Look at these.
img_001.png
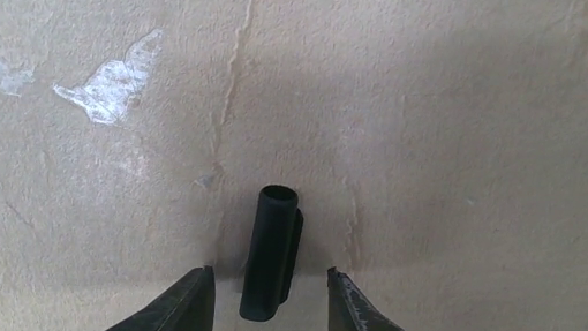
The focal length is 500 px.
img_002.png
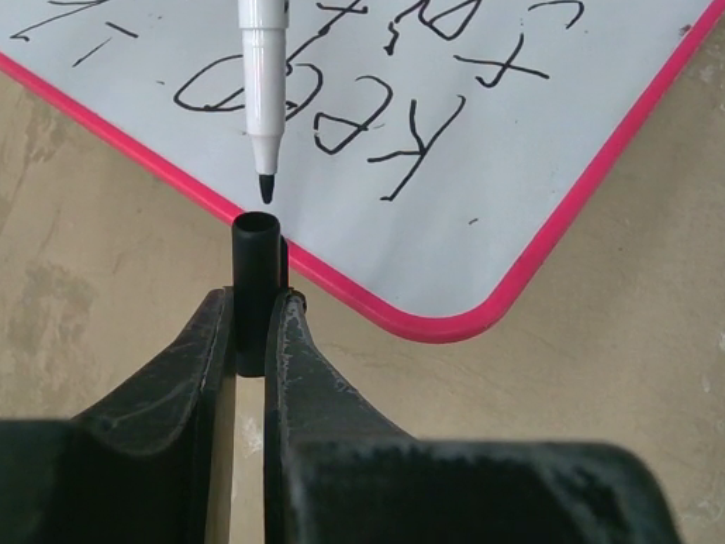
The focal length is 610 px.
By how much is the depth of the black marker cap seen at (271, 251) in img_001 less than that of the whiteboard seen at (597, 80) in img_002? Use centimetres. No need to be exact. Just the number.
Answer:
8
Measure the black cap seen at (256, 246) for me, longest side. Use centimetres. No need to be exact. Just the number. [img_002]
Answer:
4
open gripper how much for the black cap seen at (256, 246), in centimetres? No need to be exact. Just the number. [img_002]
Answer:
1
